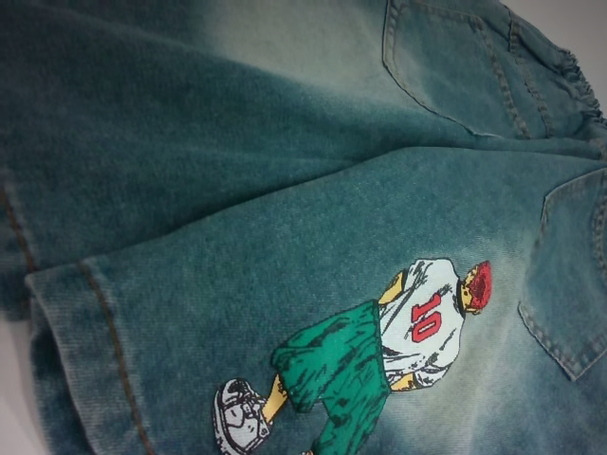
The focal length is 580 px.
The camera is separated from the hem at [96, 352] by 173 mm.
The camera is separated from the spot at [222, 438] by 192 mm.
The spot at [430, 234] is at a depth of 266 mm.
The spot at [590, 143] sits 403 mm from the camera.
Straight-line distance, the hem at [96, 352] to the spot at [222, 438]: 51 mm.
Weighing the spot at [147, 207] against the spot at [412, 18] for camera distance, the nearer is the spot at [147, 207].
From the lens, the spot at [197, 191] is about 221 mm away.
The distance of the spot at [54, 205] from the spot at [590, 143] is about 357 mm.
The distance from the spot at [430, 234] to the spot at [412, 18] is 164 mm.
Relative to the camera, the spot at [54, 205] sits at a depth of 187 mm.
